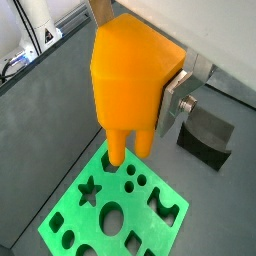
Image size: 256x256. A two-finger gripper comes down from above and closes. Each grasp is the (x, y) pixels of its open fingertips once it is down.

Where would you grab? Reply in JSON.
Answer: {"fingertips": [[200, 161], [211, 143]]}

